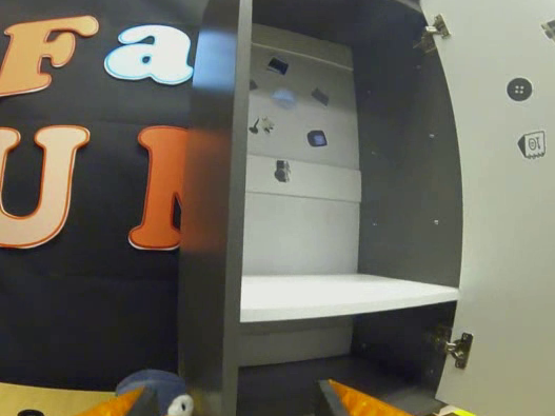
**In this image, is the grey cabinet at (299, 202) over 30 cm away from the camera?**
yes

**Does the surface at (354, 165) fall at a range of less than 200 cm from the camera?**
yes

**I'd like the distance from the camera to the surface at (341, 338).**
61.9 cm

**How far does the surface at (180, 186) sit from the grey cabinet at (299, 202)?**
26.2 cm

**Taking depth into account, what's the distance between the surface at (271, 214) and the surface at (467, 71)?**
45.4 cm

**Need the closer of the surface at (467, 71) and the surface at (310, 186) to the camera.**
the surface at (467, 71)

**Tell me the distance from the viewpoint to the surface at (180, 186).**
70.7 cm

**What is the depth value of the surface at (332, 165)?**
68.5 cm

